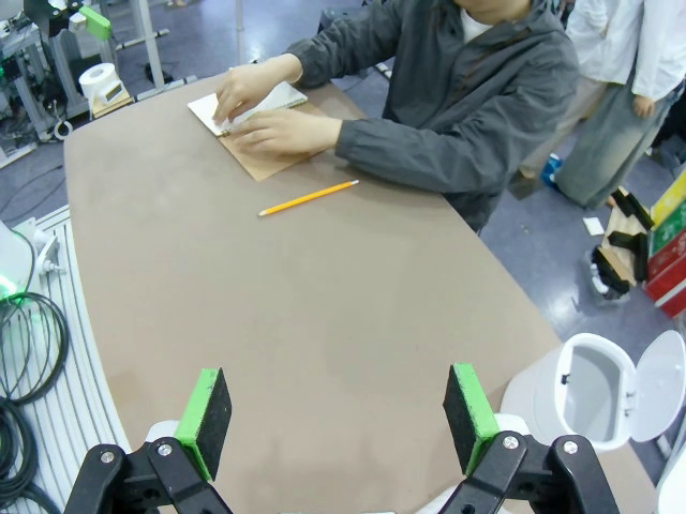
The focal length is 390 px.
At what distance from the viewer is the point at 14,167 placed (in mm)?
1731

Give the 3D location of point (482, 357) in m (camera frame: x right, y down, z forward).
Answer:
(0.193, 0.123, 0.505)

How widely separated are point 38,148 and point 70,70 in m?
0.54

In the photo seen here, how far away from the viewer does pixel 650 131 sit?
4.465ft

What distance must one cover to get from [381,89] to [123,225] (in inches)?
82.19

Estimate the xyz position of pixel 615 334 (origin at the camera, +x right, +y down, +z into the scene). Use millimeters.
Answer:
(1353, 331, 1576)

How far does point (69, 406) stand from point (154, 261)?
1.034 ft

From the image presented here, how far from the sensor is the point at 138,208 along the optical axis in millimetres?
577

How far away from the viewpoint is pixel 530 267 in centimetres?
170.2

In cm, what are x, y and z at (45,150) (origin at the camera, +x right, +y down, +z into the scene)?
(-182.8, -72.4, 181.1)

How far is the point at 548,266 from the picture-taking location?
1.72 meters

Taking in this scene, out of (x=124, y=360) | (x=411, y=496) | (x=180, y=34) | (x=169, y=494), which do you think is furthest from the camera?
(x=180, y=34)

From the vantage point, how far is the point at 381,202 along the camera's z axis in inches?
24.72

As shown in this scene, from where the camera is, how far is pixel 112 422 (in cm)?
51.7

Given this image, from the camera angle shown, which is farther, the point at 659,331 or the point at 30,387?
the point at 659,331

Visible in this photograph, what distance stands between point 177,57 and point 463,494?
3078 millimetres

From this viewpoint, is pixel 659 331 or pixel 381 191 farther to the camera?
pixel 659 331

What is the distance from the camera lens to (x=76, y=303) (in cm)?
62.3

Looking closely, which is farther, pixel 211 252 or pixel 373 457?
pixel 211 252

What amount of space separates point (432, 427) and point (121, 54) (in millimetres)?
3303

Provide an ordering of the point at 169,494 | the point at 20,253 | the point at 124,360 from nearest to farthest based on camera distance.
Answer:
the point at 169,494
the point at 124,360
the point at 20,253

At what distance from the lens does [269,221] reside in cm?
58.7

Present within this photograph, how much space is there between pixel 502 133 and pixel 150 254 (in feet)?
1.90
